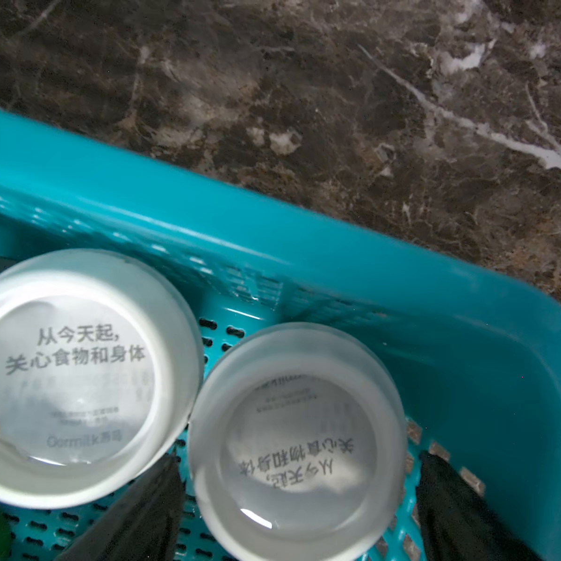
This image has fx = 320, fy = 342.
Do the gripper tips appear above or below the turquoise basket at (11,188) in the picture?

below

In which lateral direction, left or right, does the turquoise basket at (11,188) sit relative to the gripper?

left

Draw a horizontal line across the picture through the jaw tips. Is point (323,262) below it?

no

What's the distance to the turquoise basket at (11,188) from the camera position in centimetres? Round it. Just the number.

7

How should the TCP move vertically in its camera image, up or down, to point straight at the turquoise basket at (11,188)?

up

